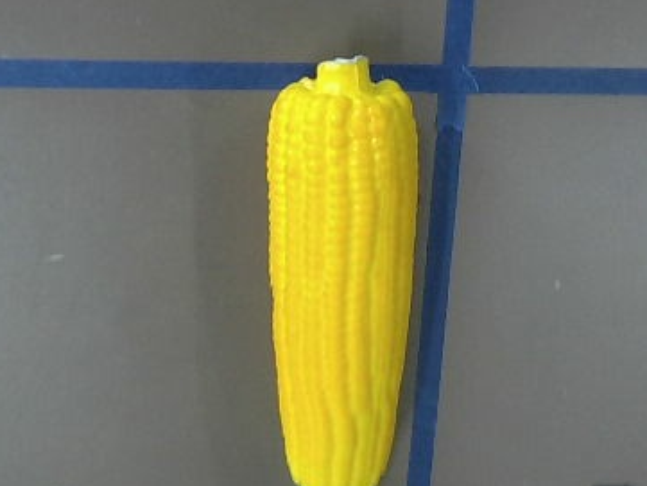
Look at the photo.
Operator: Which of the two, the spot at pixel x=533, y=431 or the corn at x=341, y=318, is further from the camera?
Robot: the spot at pixel x=533, y=431
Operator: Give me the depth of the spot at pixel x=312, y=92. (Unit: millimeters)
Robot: 264mm
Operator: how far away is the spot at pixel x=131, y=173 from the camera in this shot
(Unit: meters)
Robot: 0.296m
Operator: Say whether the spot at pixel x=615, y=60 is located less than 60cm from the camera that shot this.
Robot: yep
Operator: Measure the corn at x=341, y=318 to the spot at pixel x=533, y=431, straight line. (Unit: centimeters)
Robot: 12.3cm
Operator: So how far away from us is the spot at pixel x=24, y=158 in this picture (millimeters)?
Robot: 289mm
